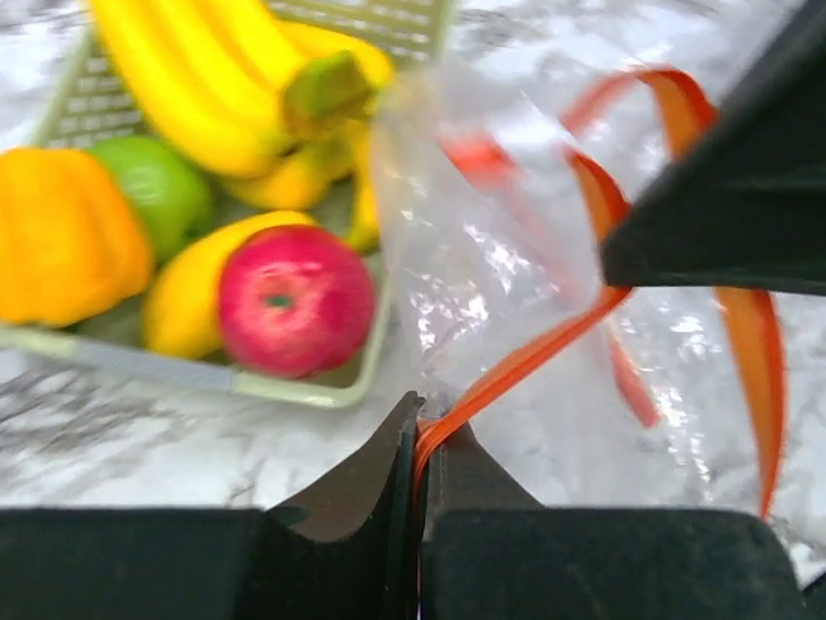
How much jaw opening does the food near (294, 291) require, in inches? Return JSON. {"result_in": 2.8}
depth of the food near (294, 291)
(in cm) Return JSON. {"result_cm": 26.6}
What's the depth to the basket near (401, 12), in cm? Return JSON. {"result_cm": 40.9}
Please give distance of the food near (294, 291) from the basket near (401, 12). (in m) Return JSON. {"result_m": 0.251}
